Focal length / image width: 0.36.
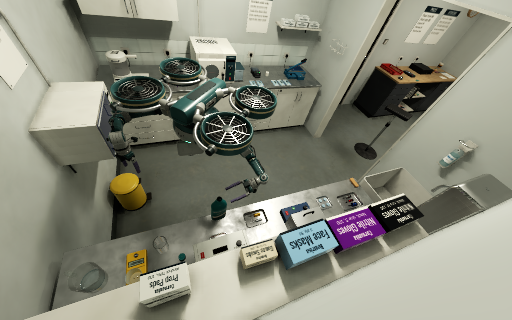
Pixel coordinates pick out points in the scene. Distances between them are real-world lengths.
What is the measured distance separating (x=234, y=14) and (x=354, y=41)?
151.2 cm

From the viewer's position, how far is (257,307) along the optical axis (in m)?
0.58

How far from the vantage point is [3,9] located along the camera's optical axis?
1.03 metres

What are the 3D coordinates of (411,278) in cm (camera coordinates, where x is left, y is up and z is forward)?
(-10.9, -8.3, 13.9)

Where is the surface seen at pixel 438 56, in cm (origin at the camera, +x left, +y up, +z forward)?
(-401.3, 227.6, 432.8)

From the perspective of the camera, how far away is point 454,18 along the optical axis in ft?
12.00

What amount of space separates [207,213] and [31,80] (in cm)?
171.5

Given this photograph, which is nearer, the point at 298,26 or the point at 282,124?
the point at 298,26

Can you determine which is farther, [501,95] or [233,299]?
[501,95]

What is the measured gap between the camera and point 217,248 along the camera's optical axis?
1.07m

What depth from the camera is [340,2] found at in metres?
2.53

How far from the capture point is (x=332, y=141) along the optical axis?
3489mm

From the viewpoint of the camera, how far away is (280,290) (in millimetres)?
619

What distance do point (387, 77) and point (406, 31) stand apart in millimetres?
788

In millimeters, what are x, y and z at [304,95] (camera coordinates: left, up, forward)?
(-736, 979, 2986)

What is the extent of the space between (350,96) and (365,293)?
4.83 metres

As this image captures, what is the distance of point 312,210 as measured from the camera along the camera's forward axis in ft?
4.34

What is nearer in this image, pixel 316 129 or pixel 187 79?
pixel 187 79

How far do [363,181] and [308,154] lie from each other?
137.2 cm

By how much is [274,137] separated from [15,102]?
9.065 feet

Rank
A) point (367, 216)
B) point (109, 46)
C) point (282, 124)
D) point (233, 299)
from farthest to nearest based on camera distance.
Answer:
point (282, 124) > point (109, 46) > point (367, 216) > point (233, 299)

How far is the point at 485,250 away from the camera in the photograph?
4.73 inches

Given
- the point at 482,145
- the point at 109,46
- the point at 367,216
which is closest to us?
the point at 367,216
